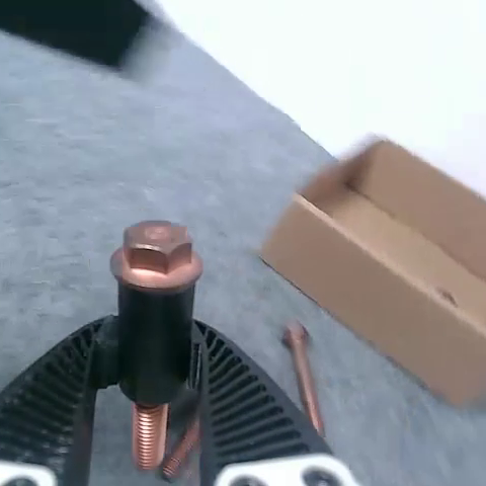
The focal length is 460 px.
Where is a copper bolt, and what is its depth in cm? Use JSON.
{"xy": [296, 334], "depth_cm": 31.5}
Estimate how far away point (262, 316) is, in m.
0.335
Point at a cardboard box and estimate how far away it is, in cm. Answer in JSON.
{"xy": [384, 238], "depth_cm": 44.4}
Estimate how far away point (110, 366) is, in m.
0.118
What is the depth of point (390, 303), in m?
0.320
